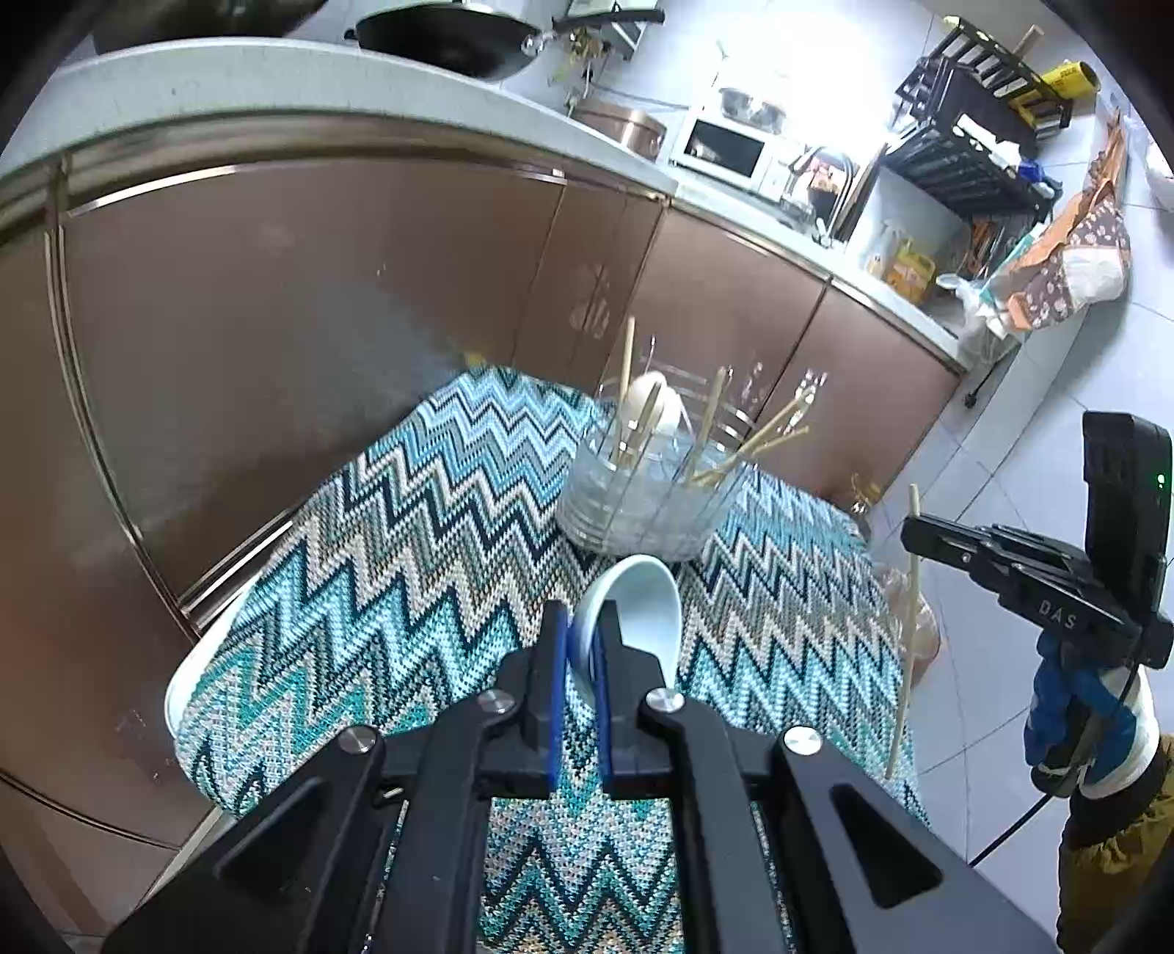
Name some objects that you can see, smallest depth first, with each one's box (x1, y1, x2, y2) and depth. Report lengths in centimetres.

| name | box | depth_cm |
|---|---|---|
| clear plastic basket | [555, 364, 755, 562] | 34.8 |
| stainless steel pot | [571, 98, 666, 160] | 106.7 |
| white microwave | [670, 109, 779, 193] | 118.2 |

